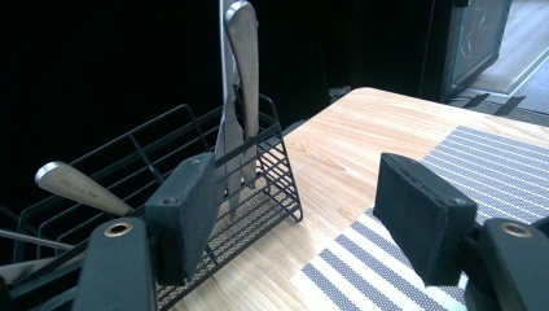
Prompt: closest to cam between the basket at column 224, row 246 and pixel column 271, row 49? Return JSON.
Response: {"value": "basket at column 224, row 246"}

Prompt: depth from camera for pixel column 329, row 267
[centimeters] Return JSON.
Response: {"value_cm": 26.0}

Prompt: At what distance from the camera does pixel column 404, row 140 appear, in centimeters? Return JSON.
Response: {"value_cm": 37.1}

Prompt: If I drew a straight line from the basket at column 224, row 246 to pixel column 522, row 197, how long would it be, in centimeters? Return JSON.
Response: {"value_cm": 30.0}

